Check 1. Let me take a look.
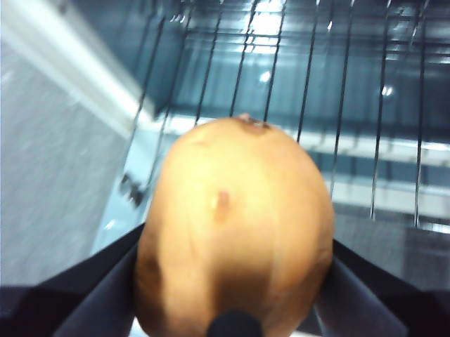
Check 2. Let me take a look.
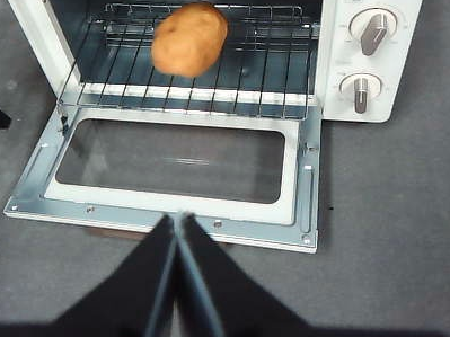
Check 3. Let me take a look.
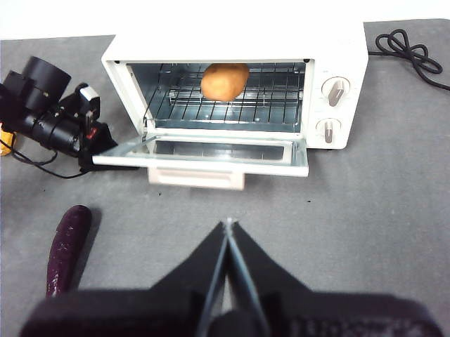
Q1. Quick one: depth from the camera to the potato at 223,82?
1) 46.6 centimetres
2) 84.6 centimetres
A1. 1

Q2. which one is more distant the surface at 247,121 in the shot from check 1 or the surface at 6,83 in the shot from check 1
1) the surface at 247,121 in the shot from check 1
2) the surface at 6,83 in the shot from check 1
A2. 2

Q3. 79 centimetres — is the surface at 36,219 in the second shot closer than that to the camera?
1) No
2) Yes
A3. 2

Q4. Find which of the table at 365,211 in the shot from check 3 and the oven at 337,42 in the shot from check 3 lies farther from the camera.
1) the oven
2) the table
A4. 2

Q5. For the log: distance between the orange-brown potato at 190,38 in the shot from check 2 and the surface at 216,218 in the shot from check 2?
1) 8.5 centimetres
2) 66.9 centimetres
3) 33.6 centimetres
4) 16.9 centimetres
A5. 4

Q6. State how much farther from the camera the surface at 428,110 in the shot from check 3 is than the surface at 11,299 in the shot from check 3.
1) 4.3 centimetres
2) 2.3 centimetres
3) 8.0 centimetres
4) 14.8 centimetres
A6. 4

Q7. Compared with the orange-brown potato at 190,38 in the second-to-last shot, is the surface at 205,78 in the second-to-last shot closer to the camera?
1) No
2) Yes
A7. 1

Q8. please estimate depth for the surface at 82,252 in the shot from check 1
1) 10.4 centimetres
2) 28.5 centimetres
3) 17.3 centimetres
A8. 2

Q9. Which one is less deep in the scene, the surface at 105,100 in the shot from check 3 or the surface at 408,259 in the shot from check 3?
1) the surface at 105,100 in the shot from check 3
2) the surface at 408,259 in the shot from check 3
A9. 2

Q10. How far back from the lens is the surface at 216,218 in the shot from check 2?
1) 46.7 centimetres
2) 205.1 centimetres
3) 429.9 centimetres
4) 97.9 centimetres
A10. 1

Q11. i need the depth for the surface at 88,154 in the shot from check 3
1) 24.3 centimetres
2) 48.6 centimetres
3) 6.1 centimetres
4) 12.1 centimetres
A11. 2

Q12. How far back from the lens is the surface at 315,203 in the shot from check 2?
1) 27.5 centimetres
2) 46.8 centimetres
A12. 2

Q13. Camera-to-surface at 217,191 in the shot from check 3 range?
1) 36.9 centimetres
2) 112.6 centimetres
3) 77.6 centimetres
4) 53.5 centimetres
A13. 4

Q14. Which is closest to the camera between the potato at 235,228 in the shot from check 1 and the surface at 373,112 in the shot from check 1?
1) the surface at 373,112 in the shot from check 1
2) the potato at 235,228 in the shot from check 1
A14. 2

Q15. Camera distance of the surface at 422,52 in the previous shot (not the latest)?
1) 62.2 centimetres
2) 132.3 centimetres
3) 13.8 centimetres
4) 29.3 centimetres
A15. 1

